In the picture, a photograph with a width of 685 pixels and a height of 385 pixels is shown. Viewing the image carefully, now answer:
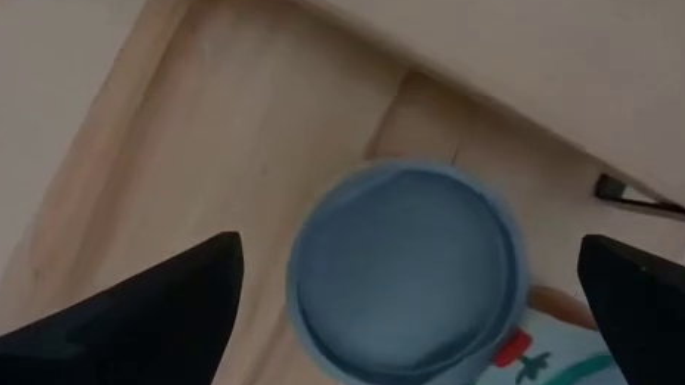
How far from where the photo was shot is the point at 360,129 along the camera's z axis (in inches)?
6.98

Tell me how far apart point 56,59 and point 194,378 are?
133 millimetres

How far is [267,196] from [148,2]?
0.079m

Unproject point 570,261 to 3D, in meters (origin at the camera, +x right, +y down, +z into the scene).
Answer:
(0.093, 0.028, 0.190)

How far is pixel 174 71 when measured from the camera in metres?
0.170

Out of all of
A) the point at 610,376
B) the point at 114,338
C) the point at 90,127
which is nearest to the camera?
the point at 114,338

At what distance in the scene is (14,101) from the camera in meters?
0.168

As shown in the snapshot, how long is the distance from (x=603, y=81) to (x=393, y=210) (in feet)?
0.245

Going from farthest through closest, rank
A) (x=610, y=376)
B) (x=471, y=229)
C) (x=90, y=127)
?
1. (x=90, y=127)
2. (x=471, y=229)
3. (x=610, y=376)

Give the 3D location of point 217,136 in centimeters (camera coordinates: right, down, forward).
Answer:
(-4.4, -2.0, 17.4)

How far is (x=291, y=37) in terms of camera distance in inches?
6.75

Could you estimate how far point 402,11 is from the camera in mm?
131

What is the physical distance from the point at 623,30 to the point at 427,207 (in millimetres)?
81

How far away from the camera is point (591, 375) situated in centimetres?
10.9

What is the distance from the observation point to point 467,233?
132 millimetres

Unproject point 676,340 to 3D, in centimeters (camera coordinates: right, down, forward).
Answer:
(5.5, 2.4, 7.5)

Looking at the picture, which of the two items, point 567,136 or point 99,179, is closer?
point 567,136

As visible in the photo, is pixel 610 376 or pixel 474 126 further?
pixel 474 126

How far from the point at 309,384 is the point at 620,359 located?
127 millimetres

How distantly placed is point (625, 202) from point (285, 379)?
0.490 ft

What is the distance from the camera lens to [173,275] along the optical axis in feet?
0.272

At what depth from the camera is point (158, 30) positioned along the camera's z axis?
168 mm

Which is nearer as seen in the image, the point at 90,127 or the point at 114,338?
the point at 114,338
